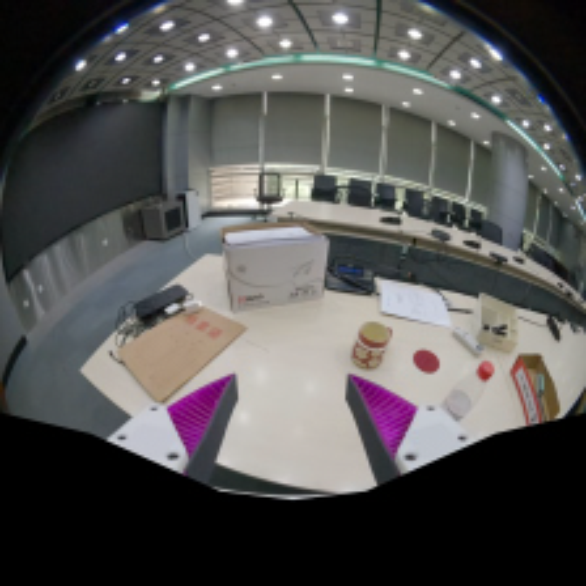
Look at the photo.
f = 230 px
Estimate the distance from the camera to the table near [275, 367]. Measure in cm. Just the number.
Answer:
53.9
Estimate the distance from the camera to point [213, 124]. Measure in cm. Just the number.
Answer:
402.1
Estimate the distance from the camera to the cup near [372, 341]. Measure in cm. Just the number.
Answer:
50.0
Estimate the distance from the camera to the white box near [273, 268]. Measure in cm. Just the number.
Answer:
67.8
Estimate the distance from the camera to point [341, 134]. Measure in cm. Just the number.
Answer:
414.5
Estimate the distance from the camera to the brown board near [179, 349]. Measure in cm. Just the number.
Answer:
55.2
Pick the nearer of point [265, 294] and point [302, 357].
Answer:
point [302, 357]
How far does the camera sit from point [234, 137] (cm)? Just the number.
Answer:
423.0
